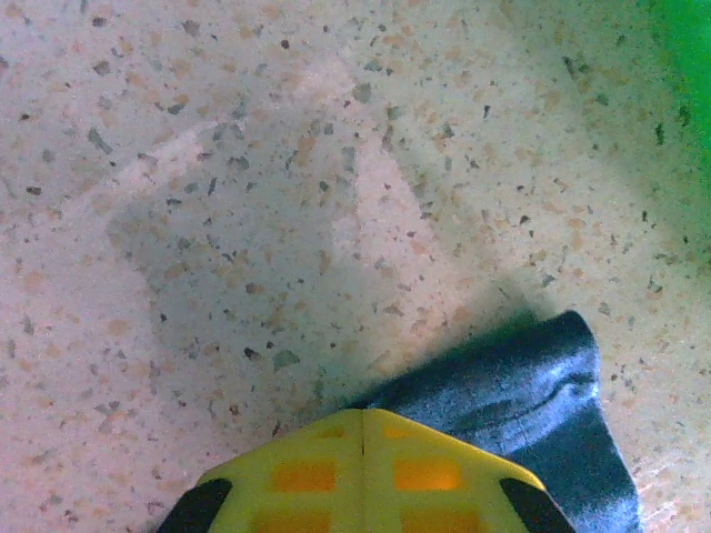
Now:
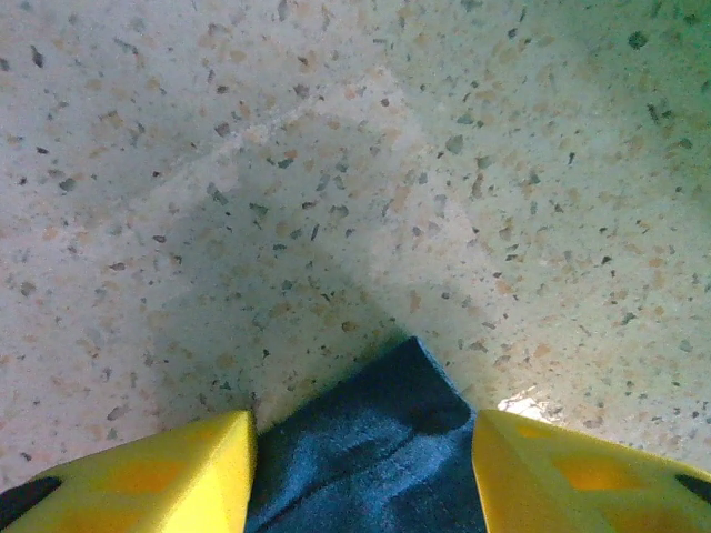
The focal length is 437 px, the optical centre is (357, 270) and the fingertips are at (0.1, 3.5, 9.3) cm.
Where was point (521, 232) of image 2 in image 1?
[436, 189]
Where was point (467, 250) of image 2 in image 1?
[378, 207]
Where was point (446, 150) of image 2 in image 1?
[352, 98]
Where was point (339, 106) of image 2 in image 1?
[233, 47]
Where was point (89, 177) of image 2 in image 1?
out of view
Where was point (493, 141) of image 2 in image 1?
[404, 90]
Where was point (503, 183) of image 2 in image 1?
[415, 136]
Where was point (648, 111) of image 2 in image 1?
[564, 64]
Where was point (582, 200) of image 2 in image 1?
[499, 156]
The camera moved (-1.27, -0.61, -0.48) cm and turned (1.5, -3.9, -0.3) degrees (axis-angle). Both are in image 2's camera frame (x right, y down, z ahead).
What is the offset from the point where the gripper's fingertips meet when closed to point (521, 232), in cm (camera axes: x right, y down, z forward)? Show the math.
Match in image 1: (436, 189)
Lens distortion: small
Without the rotation = (436, 189) rotated by (-1.5, 3.9, 0.3) degrees = (467, 200)
Shift in x = 467 - 521 = -54 px
Pixels from centre = 467 - 357 = 110 px
Depth = (focal length · move right - pixels from centre · move ahead) / shift = (437 · (-1.27) - 110 · (-0.48)) / (-54) = (-554.99 - (-52.8)) / (-54) = -502.19 / (-54) = 9.3 cm
Right of the camera = (x - centre x) · depth / focal length = (521 - 357) · 9.3 / 437 = 3.5 cm
Down from the camera = (y - centre y) · depth / focal length = (232 - 270) · 9.3 / 437 = -0.8 cm
From the fingertips = (right, down, depth) - fingertips = (3.5, -0.8, 9.3) - (0.1, 3.5, 9.3) = (3.4, -4.3, 0.0) cm
Between the fingers? no
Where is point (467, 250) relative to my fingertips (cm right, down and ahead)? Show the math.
Match in image 1: (378, 207)
Lens distortion: small
Without the rotation = (378, 207) rotated by (-1.5, 3.9, 0.3) degrees = (408, 219)
Shift in x = 408 - 467 = -59 px
Pixels from centre = 408 - 357 = 51 px
Depth = (focal length · move right - pixels from centre · move ahead) / shift = (437 · (-1.27) - 51 · (-0.48)) / (-59) = (-554.99 - (-24.48)) / (-59) = -530.51 / (-59) = 9.0 cm
Right of the camera = (x - centre x) · depth / focal length = (467 - 357) · 9.0 / 437 = 2.3 cm
Down from the camera = (y - centre y) · depth / focal length = (250 - 270) · 9.0 / 437 = -0.4 cm
From the fingertips = (right, down, depth) - fingertips = (2.3, -0.4, 9.0) - (0.1, 3.5, 9.3) = (2.2, -3.9, -0.3) cm
Between the fingers? no
